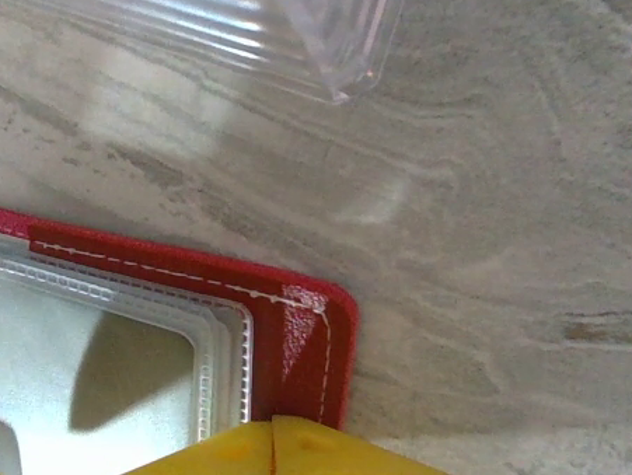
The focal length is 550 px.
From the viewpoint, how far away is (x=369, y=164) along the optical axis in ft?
0.24

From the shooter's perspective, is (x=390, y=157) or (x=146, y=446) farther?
(x=146, y=446)

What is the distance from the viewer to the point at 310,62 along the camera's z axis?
72 millimetres

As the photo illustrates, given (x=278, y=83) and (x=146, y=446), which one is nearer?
(x=278, y=83)

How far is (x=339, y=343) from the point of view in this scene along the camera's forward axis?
83mm

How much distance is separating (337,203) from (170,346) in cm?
3.7

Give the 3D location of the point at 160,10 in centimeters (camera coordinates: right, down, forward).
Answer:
(-2.2, -3.2, 7.5)

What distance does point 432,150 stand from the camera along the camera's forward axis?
0.235ft

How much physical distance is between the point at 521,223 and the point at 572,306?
0.043ft

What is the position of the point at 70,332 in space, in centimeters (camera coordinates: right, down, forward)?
(-4.4, 1.7, 9.4)

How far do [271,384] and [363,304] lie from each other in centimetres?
2.0

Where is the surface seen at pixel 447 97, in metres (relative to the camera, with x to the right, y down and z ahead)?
(0.016, -0.017, 0.069)

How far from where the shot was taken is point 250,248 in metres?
0.09

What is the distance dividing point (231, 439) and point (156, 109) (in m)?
0.05

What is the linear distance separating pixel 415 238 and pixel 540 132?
2.0 centimetres

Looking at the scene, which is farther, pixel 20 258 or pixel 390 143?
pixel 20 258

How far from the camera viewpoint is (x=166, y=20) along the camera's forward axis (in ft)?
0.25

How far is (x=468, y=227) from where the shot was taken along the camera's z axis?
0.07 metres

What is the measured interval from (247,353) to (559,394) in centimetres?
4.6

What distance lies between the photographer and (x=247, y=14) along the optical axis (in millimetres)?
72

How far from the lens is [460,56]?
67 mm
